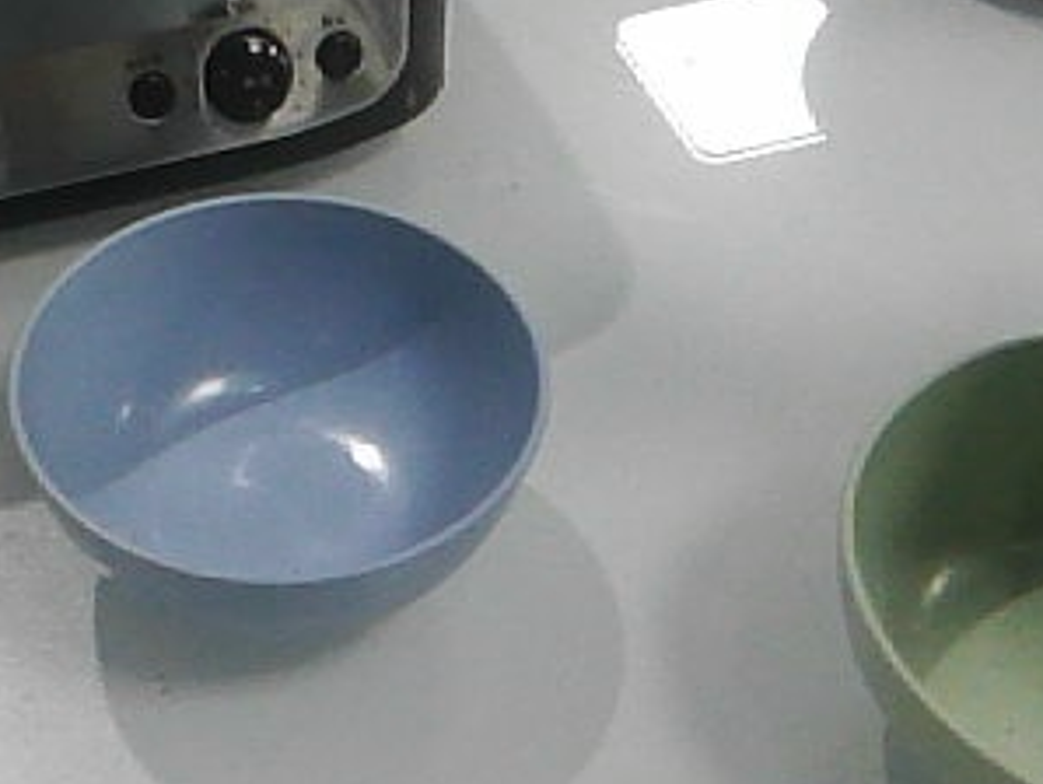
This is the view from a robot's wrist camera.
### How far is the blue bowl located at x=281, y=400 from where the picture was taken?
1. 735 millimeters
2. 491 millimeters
2.

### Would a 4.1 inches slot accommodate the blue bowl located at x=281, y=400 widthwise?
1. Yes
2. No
2.

